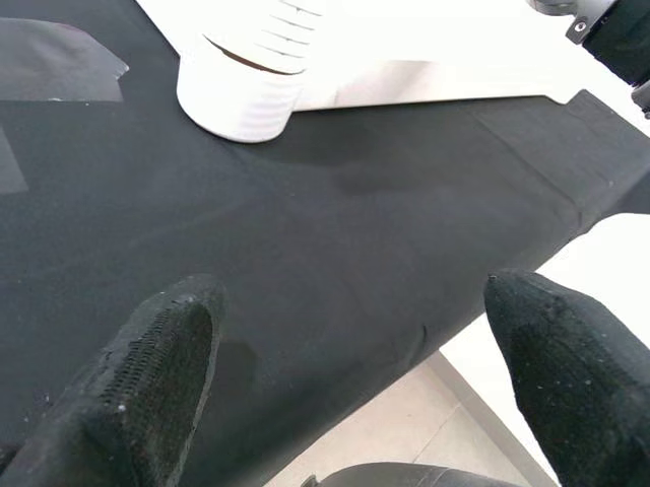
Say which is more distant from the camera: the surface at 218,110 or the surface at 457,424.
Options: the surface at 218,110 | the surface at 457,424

the surface at 457,424

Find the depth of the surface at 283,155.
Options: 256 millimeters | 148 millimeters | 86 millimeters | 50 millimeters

256 millimeters

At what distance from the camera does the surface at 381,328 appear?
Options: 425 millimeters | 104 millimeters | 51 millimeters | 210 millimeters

210 millimeters

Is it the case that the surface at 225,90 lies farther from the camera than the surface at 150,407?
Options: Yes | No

Yes

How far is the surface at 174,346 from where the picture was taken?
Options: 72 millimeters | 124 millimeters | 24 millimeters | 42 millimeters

72 millimeters

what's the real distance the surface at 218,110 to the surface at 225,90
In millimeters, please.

13 millimeters

